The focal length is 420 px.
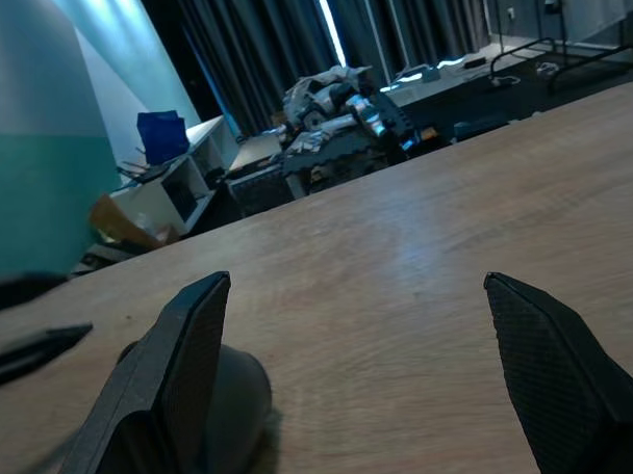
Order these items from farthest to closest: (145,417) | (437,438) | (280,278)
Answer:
(280,278)
(437,438)
(145,417)

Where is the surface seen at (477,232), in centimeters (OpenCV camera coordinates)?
(12.1, -0.3, 31.9)

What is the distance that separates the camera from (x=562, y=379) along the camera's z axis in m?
0.07

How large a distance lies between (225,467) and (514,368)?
158 millimetres

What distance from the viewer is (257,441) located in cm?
22.5

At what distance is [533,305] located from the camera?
0.285 feet

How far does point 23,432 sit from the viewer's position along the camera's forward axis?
0.31m

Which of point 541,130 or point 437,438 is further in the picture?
point 541,130

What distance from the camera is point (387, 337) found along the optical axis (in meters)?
0.26

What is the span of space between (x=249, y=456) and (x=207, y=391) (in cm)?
15.3

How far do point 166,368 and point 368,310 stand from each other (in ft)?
0.75

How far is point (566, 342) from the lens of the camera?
0.08m

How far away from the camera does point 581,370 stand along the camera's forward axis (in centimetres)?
7.1

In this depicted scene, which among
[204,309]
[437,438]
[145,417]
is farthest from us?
[437,438]

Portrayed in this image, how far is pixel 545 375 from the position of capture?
81 millimetres

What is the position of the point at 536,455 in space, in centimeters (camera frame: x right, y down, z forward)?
(4.4, 4.4, 8.6)

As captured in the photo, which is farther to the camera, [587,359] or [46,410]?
[46,410]

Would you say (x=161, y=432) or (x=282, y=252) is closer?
(x=161, y=432)

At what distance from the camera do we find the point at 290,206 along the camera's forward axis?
50.1 cm

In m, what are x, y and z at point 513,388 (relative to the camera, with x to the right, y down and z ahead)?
(0.044, 0.034, 0.096)

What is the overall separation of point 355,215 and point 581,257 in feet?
0.68

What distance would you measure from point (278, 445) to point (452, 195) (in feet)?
0.85

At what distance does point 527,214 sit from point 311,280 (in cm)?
17.3
